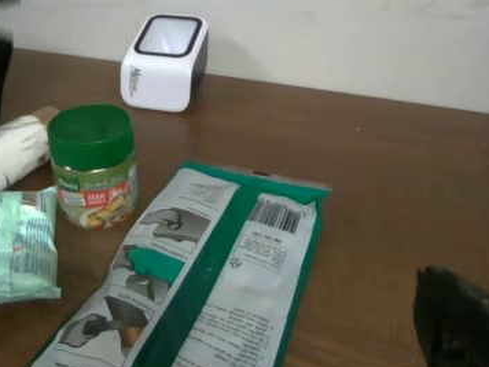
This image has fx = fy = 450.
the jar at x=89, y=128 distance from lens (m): 0.340
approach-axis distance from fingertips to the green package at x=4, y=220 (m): 0.194
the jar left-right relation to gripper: left
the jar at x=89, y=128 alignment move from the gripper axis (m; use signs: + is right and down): -0.074, 0.072
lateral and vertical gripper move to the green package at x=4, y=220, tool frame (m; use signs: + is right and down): -0.134, 0.128
